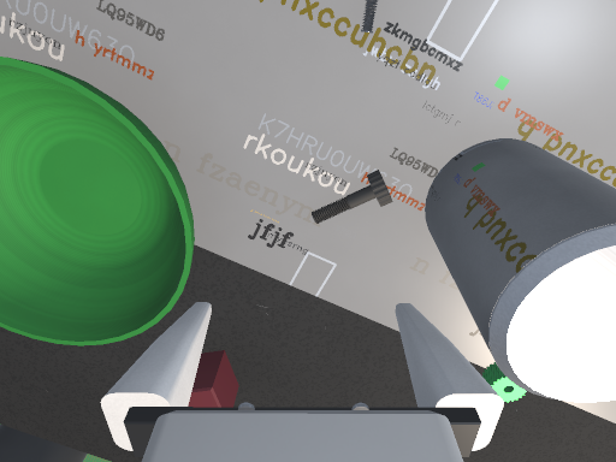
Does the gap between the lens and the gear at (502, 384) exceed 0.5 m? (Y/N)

N

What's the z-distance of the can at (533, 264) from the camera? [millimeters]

It's about 122 mm away.

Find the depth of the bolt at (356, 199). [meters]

It's 0.215 m away.

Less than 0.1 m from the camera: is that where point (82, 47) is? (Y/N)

N

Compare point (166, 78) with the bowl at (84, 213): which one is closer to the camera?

Point (166, 78) is closer.

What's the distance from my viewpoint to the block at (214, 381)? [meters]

Depth: 0.261 m.

